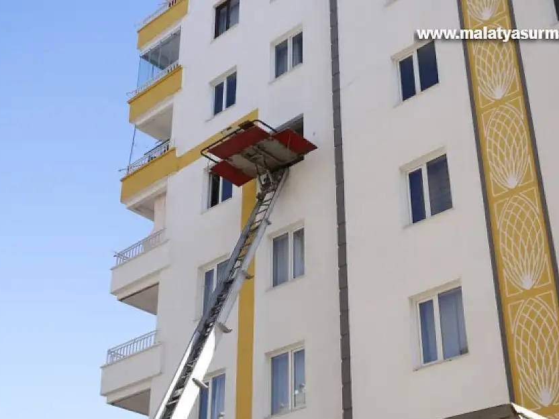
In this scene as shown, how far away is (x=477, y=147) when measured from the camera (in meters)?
20.6

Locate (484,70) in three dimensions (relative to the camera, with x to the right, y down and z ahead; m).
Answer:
(4.88, -3.31, 21.41)

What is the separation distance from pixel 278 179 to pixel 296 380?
19.8 feet

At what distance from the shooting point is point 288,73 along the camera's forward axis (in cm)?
2727

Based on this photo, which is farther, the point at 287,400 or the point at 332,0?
the point at 332,0

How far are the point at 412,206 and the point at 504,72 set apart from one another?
12.5 ft

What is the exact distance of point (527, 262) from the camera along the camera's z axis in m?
18.5

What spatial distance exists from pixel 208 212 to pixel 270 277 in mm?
4211

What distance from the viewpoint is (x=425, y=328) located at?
65.7 feet

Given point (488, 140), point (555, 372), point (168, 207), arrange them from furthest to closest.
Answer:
point (168, 207), point (488, 140), point (555, 372)

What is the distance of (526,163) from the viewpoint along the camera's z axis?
1944 cm

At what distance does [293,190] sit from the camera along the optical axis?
2517cm

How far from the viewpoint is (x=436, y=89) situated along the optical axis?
22.3m

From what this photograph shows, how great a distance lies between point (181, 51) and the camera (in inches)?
1301

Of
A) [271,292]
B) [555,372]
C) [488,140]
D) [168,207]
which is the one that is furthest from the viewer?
[168,207]

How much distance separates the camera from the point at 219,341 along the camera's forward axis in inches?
875

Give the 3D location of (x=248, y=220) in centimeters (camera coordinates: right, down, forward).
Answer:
(-85, 32, 2468)

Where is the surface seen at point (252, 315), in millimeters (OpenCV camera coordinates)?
(-729, 2878, 24257)

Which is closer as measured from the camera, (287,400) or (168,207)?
(287,400)

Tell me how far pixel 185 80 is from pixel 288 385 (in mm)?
13579

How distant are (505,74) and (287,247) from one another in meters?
7.62

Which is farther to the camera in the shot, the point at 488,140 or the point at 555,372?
the point at 488,140

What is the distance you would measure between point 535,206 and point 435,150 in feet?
11.3
